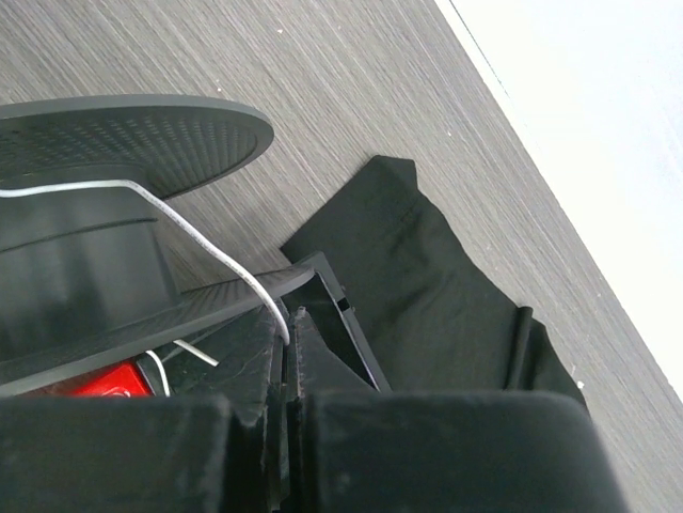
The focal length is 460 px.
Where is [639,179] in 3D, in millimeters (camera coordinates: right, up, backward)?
(278, 72, -461)

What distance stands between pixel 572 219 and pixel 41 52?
1.615 ft

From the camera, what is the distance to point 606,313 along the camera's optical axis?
517 mm

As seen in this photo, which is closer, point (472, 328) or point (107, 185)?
point (107, 185)

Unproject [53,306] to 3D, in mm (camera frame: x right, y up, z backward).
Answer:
(-97, -17, -147)

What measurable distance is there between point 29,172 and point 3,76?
0.605ft

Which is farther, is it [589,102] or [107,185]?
[589,102]

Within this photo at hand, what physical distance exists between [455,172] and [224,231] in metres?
0.221

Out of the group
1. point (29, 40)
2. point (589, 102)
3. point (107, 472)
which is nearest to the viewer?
point (107, 472)

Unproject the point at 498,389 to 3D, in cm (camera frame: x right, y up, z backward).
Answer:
(13.5, -11.6, -41.4)

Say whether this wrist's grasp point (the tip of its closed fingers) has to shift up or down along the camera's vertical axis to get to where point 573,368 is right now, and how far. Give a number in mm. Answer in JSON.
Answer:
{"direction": "down", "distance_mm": 93}

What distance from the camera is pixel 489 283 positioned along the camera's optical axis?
0.435m

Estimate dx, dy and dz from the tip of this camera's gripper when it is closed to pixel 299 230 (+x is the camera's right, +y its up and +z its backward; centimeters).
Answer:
(-1.4, 4.0, -20.1)

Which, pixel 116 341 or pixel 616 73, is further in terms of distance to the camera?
pixel 616 73

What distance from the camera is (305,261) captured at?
266 millimetres

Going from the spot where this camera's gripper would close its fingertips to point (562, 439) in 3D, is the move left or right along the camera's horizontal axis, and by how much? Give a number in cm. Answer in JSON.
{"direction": "right", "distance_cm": 3.4}

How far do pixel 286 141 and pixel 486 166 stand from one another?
7.95 inches

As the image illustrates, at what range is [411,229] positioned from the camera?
1.188 ft

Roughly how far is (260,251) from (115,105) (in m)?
0.226

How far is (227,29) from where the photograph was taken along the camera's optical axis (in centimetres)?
33.4

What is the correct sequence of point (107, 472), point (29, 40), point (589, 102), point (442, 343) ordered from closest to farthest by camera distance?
point (107, 472) → point (29, 40) → point (442, 343) → point (589, 102)

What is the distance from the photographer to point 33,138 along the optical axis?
11.3 cm

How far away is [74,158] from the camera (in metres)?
0.139

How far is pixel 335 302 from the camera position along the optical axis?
27.2 centimetres

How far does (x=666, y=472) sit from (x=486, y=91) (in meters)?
0.467

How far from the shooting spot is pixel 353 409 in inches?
1.34

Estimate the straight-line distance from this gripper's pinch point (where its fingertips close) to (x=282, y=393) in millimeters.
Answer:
69
